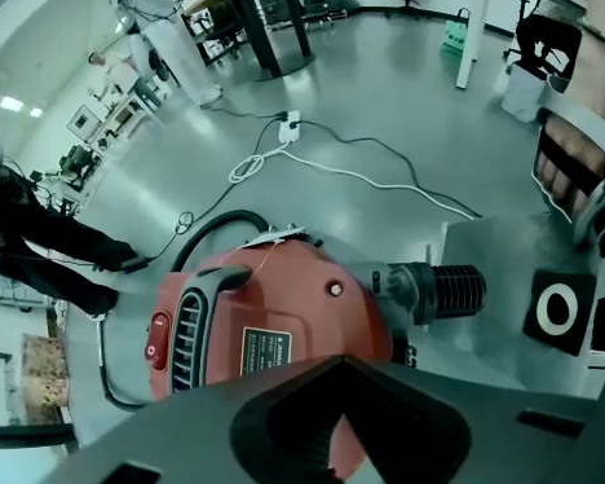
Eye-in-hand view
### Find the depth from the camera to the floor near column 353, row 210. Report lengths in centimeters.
I'd estimate 64.5 centimeters.

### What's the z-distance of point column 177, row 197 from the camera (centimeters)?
It's roughly 101.9 centimeters from the lens.

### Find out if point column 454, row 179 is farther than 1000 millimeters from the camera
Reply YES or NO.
NO

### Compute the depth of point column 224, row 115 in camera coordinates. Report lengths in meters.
1.262 meters.

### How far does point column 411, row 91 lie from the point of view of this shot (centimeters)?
86.4 centimeters from the camera.

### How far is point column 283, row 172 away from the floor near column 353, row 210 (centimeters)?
Estimated: 35.2 centimeters.

